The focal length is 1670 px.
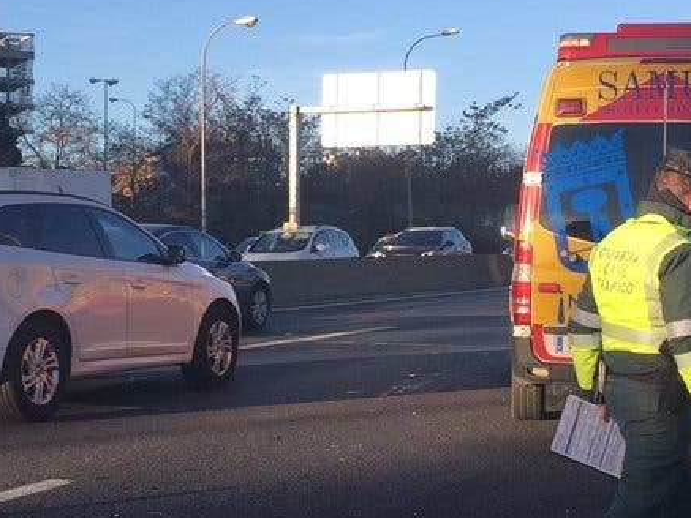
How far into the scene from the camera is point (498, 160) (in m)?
79.6

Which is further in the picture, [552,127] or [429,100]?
[429,100]

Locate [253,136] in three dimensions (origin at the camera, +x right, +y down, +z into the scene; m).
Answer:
(-3.84, -5.12, 70.22)

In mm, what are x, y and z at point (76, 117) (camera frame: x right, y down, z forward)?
(-10991, -5775, 68474)

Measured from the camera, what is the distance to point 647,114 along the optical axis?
1122cm

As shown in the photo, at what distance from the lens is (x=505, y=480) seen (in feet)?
31.6

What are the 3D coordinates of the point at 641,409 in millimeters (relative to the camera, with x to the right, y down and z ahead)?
(1048, 536, 5939)

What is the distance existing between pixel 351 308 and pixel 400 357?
11897 millimetres

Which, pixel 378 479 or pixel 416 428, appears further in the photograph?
pixel 416 428

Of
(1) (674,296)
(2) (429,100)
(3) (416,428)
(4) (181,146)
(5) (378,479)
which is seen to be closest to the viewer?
(1) (674,296)

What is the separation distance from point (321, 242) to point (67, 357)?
80.1 feet

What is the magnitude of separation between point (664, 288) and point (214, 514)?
3391mm

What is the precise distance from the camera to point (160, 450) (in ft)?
35.2

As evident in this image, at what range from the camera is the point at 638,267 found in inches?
236

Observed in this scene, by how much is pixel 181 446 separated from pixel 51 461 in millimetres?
1044

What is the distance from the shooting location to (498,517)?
27.8ft

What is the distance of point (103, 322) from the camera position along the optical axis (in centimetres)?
1274

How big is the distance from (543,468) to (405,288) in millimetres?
26808

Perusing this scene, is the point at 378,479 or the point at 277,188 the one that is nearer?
the point at 378,479

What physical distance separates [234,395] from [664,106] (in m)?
4.75

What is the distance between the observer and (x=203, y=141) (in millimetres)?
47143

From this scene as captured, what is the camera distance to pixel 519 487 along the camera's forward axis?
9.41 m

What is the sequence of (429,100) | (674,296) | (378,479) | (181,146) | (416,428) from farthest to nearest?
1. (181,146)
2. (429,100)
3. (416,428)
4. (378,479)
5. (674,296)
